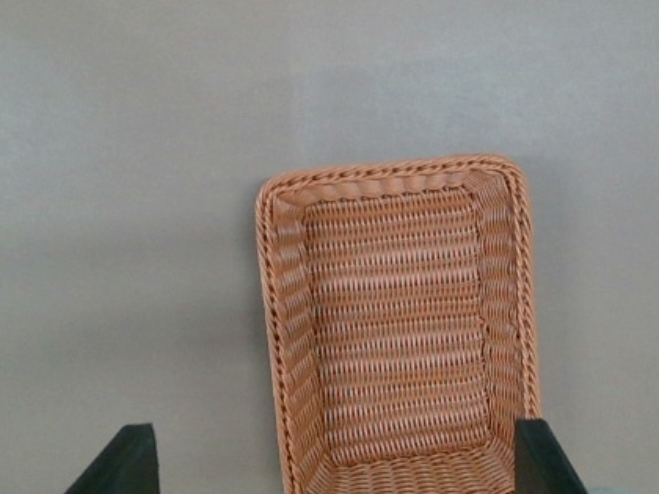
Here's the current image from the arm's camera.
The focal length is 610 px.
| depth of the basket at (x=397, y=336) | 606 mm |
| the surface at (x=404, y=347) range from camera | 608 mm |
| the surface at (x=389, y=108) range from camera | 581 mm |
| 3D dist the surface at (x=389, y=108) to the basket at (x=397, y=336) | 224 mm |
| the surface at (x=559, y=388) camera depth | 613 mm |
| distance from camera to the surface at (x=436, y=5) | 562 mm |
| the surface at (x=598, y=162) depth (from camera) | 575 mm |
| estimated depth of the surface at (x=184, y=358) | 628 mm |
